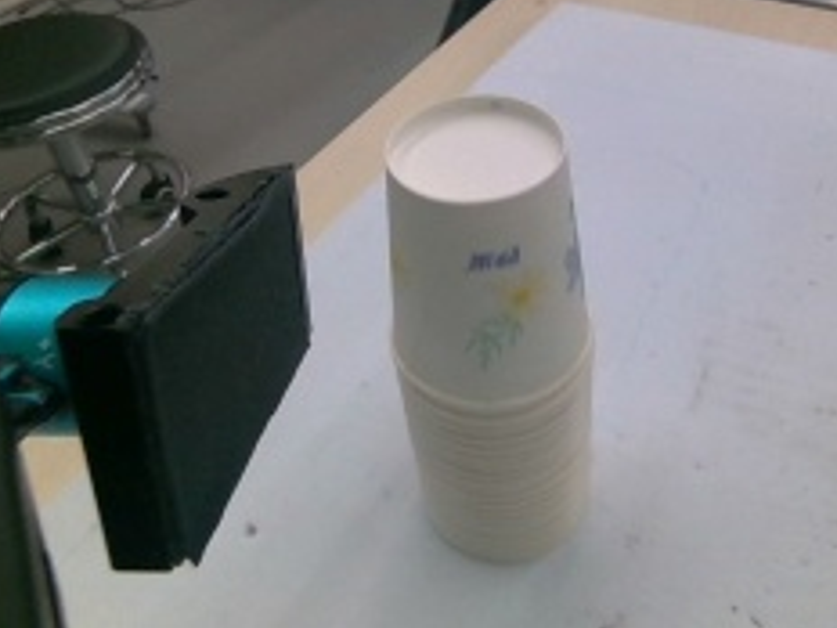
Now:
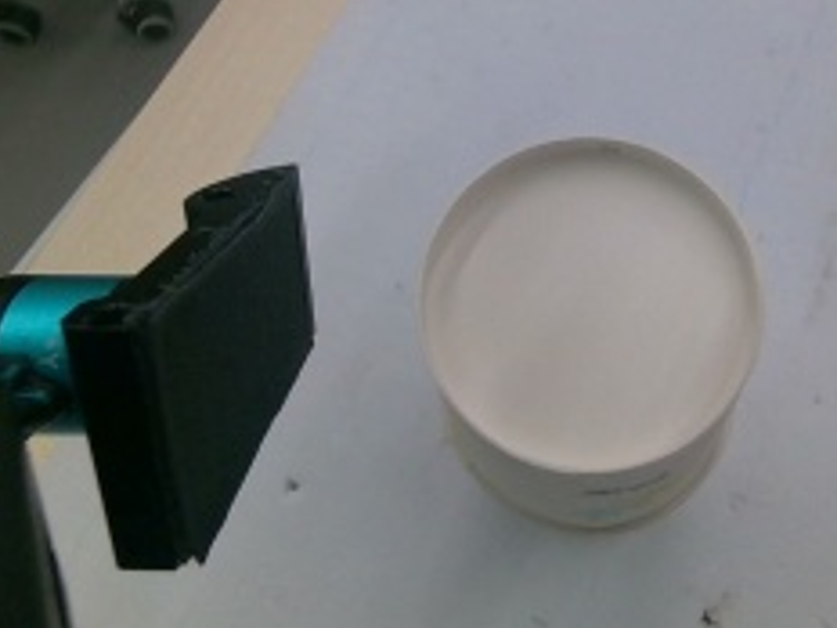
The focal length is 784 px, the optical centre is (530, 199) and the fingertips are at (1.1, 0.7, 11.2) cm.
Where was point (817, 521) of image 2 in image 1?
[698, 557]
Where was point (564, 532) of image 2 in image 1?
[481, 564]
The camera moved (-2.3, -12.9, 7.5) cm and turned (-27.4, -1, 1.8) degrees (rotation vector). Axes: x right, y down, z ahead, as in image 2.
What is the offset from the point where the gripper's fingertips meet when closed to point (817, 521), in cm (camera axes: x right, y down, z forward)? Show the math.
In image 1: (698, 557)
Lens distortion: small
Without the rotation = (698, 557) rotated by (27.4, 1, -1.8) degrees = (702, 155)
Parallax in y = 155 − 521 = -366 px
Pixels from centre = 155 − 199 = -44 px
Depth = (focal length × move down − pixels from centre × move ahead) / parallax = (784 × (-12.9) − (-44) × 7.5) / (-366) = (-10113.6 − (-330)) / (-366) = -9783.6 / (-366) = 26.7 cm
Right of the camera = (x − centre x) × depth / focal length = (817 − 530) × 26.7 / 784 = 9.8 cm
Down from the camera = (y − centre y) × depth / focal length = (521 − 199) × 26.7 / 784 = 11.0 cm
From the fingertips = (right, down, depth) − fingertips = (9.8, 11.0, 26.7) − (1.1, 0.7, 11.2) = (8.7, 10.3, 15.5) cm
Between the fingers? no
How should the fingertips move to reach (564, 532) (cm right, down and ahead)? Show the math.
In image 1: (481, 564)
Lens distortion: small
Without the rotation = (481, 564) rotated by (27.4, 1, -1.8) degrees = (504, 167)
Parallax in y = 167 − 532 = -365 px
Pixels from centre = 167 − 199 = -32 px
Depth = (focal length × move down − pixels from centre × move ahead) / parallax = (784 × (-12.9) − (-32) × 7.5) / (-365) = (-10113.6 − (-240)) / (-365) = -9873.6 / (-365) = 27.1 cm
Right of the camera = (x − centre x) × depth / focal length = (564 − 530) × 27.1 / 784 = 1.2 cm
Down from the camera = (y − centre y) × depth / focal length = (532 − 199) × 27.1 / 784 = 11.5 cm
From the fingertips = (right, down, depth) − fingertips = (1.2, 11.5, 27.1) − (1.1, 0.7, 11.2) = (0.1, 10.8, 15.9) cm
Between the fingers? no
